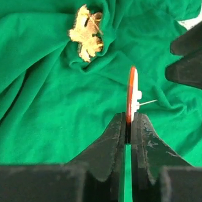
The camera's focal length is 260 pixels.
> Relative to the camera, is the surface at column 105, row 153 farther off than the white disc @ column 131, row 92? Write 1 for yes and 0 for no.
0
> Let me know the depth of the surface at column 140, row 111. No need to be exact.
That's 28 cm.
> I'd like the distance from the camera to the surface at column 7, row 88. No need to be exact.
About 21 cm from the camera.
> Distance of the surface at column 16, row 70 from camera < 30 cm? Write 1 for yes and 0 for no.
1
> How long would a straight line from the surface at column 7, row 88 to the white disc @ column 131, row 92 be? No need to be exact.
I'd say 12 cm.
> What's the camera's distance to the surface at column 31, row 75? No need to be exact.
Estimated at 21 cm.
